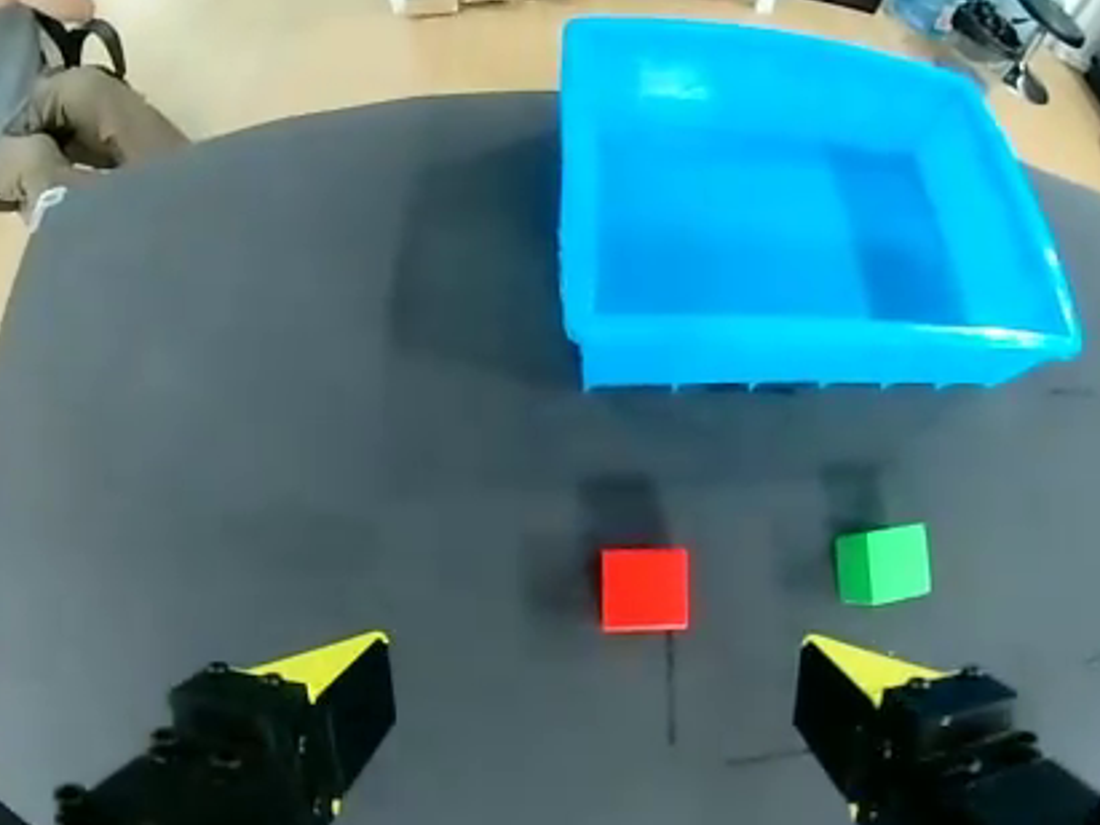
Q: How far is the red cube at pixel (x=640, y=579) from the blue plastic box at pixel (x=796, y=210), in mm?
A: 200
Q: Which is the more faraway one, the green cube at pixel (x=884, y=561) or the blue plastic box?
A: blue plastic box
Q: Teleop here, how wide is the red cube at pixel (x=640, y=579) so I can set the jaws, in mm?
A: 30
